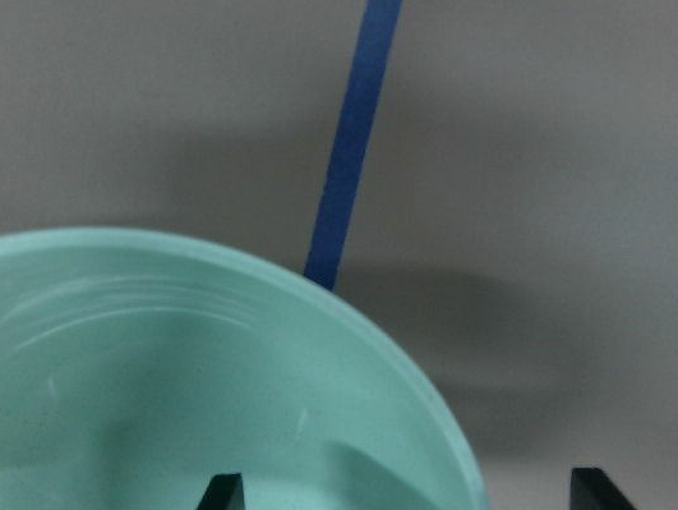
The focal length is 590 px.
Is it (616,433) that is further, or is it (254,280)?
(616,433)

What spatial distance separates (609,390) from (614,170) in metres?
0.07

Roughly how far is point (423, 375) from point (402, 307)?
0.02 metres

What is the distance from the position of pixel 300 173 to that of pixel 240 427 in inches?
3.10

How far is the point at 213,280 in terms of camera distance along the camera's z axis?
171 millimetres

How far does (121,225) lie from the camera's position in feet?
0.56

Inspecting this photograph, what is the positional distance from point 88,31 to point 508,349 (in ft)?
0.50

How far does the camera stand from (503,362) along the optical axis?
18.7 cm

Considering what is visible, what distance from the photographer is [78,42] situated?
165 millimetres

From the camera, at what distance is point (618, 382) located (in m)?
0.19

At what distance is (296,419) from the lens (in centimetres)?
18.0

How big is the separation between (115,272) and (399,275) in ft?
0.27

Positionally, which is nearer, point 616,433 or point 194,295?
point 194,295

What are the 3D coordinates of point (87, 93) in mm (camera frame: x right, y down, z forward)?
(-69, -44, 167)

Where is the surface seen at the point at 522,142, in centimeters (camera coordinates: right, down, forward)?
(5.5, -3.4, 17.8)

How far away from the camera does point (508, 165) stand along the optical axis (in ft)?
0.59

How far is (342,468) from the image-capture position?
0.18 m

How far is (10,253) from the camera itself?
0.16 meters

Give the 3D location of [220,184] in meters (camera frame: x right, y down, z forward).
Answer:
(-0.034, -0.020, 0.174)

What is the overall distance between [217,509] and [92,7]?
0.437 feet
